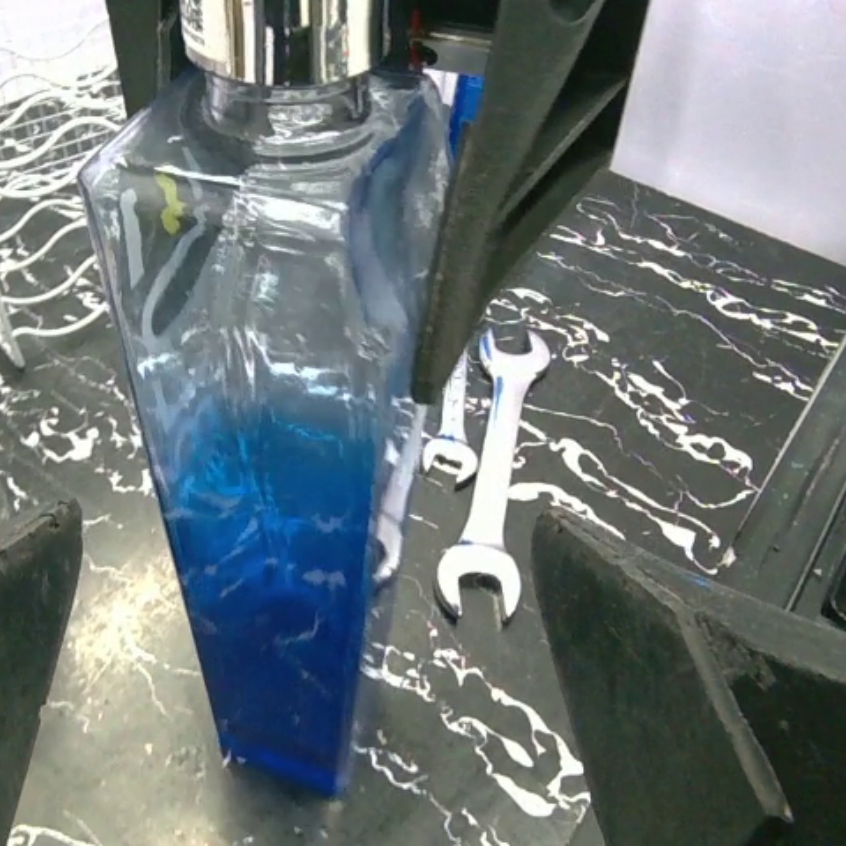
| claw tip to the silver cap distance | 8 centimeters |
